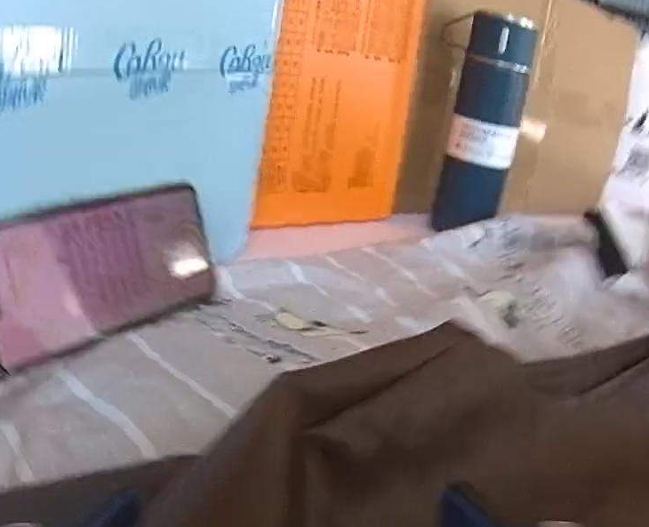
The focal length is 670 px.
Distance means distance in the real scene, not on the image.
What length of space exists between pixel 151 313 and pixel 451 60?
406 mm

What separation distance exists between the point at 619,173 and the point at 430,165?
1.582 feet

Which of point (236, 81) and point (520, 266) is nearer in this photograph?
point (236, 81)

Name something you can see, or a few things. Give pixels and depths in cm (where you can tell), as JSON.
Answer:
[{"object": "brown garment", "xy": [468, 434]}, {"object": "bed sheet", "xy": [201, 345], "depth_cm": 31.9}]

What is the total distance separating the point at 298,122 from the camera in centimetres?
53.6

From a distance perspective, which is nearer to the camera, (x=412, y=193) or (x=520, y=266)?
(x=520, y=266)

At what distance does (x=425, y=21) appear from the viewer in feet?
1.918

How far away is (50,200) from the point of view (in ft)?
1.014

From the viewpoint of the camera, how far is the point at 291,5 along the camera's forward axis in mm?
490

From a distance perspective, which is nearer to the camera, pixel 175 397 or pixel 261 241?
pixel 175 397

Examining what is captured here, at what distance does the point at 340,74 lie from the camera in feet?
1.782

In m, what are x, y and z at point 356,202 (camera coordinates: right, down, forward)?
(0.029, -0.056, 0.605)

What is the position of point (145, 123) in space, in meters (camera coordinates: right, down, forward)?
(-0.097, -0.078, 0.352)

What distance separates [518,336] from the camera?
38.5 centimetres

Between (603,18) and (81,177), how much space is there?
68.5cm

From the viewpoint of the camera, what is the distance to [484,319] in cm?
38.5

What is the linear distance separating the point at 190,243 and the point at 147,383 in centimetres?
13.0

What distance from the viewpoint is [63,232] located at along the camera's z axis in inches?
12.22
